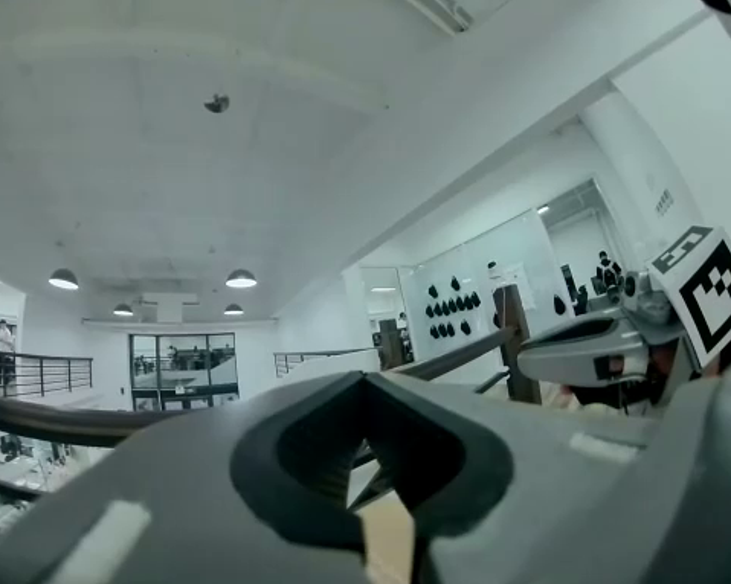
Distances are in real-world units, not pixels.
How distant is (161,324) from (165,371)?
1344mm

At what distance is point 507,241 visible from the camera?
10.377ft

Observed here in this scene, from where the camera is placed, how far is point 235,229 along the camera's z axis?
379.3 centimetres

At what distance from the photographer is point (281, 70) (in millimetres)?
1591

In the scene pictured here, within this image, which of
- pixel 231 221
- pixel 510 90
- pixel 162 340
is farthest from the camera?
pixel 162 340

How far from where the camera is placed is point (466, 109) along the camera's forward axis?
1.417 m

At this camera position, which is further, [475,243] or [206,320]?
[206,320]

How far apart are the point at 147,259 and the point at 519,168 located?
279.78 inches

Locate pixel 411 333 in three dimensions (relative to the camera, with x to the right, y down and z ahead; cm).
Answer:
(87.1, 79.7, 437.5)

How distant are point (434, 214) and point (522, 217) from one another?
1.500 metres

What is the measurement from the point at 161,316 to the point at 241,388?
2.708 meters

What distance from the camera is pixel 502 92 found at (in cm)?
114.8

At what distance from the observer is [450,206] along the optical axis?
143.71 inches

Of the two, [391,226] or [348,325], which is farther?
[348,325]

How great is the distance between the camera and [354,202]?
2722 mm

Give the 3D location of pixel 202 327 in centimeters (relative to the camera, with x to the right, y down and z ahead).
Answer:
(-444.5, 107.5, 555.5)

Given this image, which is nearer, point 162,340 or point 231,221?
point 231,221

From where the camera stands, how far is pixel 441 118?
5.300 feet

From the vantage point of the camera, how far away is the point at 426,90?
170.1cm

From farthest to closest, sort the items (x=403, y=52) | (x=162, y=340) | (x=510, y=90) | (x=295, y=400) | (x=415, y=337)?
(x=162, y=340), (x=415, y=337), (x=403, y=52), (x=510, y=90), (x=295, y=400)

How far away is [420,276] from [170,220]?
4.779 metres

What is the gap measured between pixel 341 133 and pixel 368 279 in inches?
103.69

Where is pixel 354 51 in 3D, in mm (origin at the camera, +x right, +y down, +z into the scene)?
(-100, -2383, 1551)
